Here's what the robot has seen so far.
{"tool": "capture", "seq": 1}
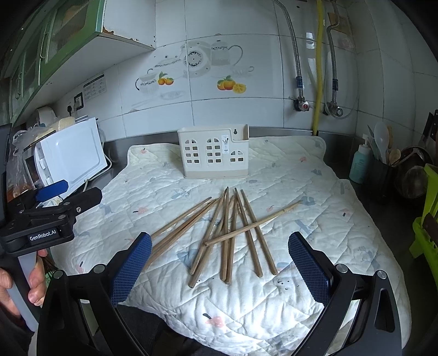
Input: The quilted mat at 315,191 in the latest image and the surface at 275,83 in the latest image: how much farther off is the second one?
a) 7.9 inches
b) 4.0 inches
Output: b
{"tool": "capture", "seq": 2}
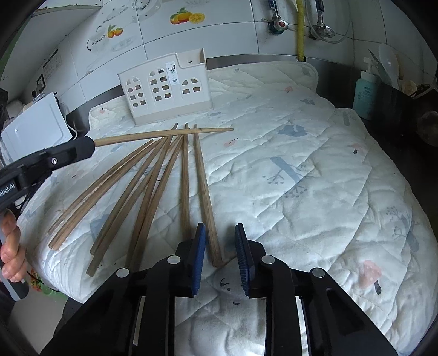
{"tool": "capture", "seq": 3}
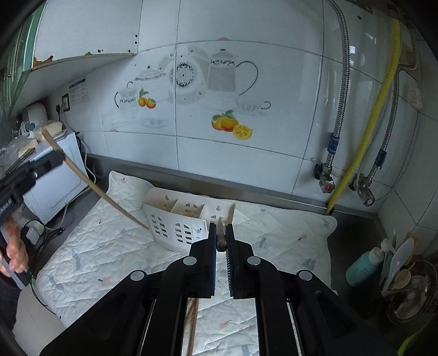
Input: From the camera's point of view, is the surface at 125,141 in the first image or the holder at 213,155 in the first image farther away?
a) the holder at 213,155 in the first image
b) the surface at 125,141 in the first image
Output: b
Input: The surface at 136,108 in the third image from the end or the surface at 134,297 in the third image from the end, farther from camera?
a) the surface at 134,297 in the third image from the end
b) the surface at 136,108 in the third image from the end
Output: b
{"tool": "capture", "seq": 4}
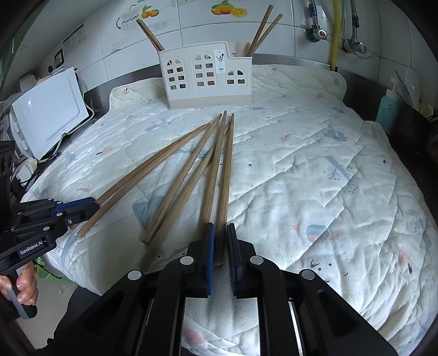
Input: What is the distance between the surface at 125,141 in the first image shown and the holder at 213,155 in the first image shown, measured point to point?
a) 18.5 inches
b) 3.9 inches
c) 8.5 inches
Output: a
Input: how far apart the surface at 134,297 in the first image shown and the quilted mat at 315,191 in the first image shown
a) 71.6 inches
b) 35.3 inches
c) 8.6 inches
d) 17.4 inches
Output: d
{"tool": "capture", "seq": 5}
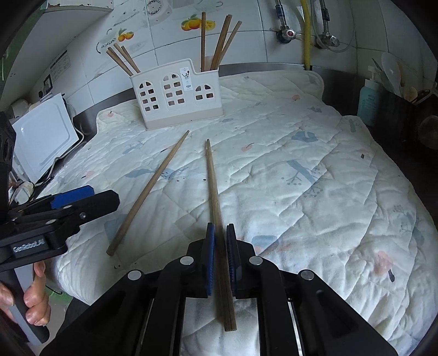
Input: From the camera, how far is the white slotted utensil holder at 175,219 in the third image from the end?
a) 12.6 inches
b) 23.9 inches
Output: a
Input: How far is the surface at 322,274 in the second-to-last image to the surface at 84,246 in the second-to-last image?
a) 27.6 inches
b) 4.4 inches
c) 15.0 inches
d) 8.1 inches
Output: d
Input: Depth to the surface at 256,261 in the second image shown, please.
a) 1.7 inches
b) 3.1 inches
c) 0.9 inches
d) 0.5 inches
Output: b
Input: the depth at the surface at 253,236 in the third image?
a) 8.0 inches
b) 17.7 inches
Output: b
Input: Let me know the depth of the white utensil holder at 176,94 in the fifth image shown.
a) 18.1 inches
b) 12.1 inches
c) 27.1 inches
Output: b
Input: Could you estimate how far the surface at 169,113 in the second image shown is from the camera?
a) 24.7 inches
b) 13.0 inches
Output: b
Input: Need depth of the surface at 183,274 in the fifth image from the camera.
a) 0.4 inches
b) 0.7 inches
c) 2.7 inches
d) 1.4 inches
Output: c
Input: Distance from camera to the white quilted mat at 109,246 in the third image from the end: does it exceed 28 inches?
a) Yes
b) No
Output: b
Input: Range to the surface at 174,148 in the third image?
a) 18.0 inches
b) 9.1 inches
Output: a
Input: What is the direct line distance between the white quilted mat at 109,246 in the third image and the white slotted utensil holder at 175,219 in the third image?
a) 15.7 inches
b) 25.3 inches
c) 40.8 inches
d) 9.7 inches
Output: d
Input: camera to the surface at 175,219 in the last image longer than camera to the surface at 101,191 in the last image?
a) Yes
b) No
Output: b
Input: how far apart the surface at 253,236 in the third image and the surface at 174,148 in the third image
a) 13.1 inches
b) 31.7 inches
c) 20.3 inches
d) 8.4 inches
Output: a
